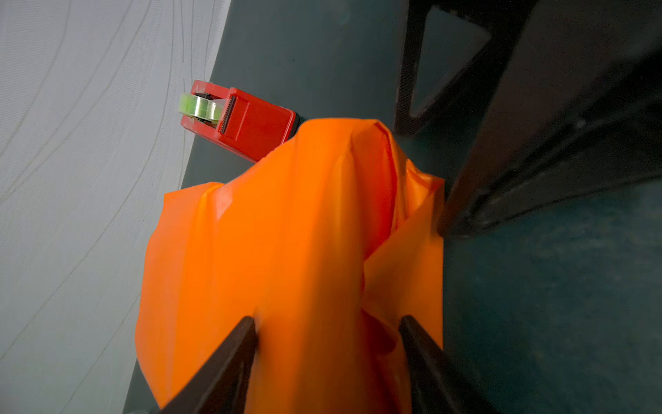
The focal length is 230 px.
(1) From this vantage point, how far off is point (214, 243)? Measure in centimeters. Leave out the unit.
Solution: 12.7
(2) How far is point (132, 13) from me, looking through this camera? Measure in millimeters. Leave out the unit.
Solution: 402
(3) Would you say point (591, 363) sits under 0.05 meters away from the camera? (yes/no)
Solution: No
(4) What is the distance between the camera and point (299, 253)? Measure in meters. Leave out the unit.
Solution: 0.077
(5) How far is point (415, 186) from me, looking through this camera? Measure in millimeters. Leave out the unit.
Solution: 100
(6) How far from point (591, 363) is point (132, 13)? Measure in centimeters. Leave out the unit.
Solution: 64.9
